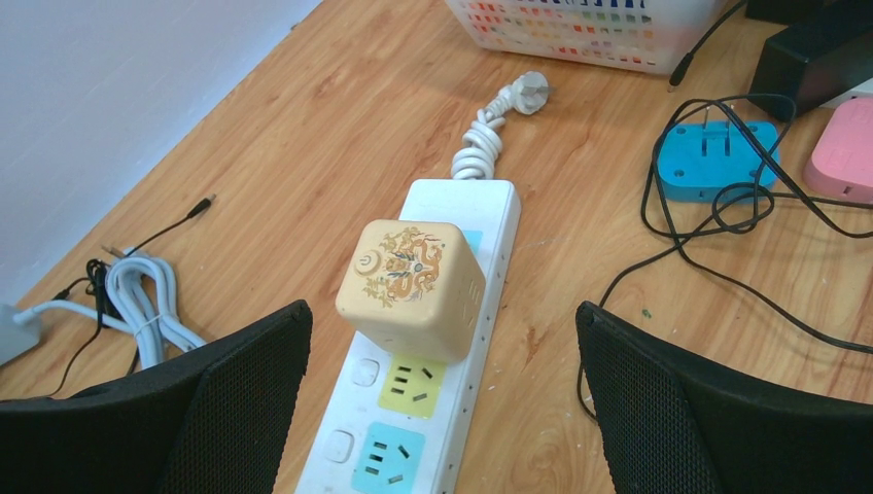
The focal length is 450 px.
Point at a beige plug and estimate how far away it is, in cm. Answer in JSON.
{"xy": [410, 293], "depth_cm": 20.5}
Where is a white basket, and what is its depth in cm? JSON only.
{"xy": [634, 35], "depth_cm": 30.9}
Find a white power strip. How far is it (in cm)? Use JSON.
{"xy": [477, 205], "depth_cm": 29.5}
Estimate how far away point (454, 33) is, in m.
0.466
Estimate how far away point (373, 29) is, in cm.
52.7
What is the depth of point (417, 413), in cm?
23.6
